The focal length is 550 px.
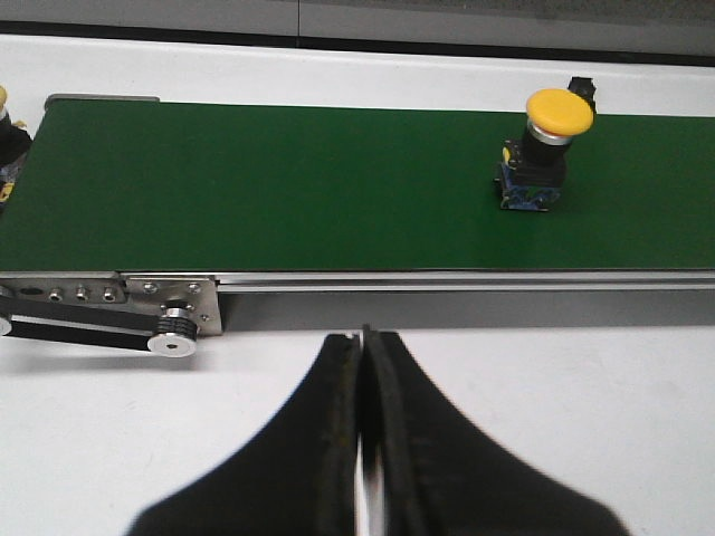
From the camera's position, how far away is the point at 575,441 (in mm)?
342

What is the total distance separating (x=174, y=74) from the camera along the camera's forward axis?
524mm

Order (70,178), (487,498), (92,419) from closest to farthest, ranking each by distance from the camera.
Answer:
(487,498) < (92,419) < (70,178)

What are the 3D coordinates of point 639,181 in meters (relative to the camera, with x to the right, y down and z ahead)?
(0.198, -0.043, 0.388)

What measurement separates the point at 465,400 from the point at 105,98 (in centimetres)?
32.4

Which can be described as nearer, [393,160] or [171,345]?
[171,345]

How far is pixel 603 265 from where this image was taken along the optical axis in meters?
0.339

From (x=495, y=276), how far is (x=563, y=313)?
99 mm

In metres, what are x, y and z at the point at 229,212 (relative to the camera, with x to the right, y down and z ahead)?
(-0.080, -0.019, 0.341)

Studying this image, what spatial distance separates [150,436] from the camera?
0.322 metres

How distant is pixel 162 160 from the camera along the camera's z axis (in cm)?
36.3

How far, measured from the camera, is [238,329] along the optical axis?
0.369 m

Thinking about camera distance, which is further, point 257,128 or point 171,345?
point 257,128

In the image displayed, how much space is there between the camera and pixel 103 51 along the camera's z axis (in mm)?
534

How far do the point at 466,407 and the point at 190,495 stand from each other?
0.312m

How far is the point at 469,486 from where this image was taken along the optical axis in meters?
0.064

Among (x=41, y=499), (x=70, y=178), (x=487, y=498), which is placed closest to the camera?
(x=487, y=498)

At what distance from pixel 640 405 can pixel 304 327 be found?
0.226 metres

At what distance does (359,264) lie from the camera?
0.325m

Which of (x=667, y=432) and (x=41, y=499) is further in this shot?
(x=667, y=432)

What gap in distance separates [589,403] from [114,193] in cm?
33.0

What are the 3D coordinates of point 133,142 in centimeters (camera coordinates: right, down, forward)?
(-15.1, -6.8, 37.1)

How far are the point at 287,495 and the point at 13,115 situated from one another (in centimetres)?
51.9
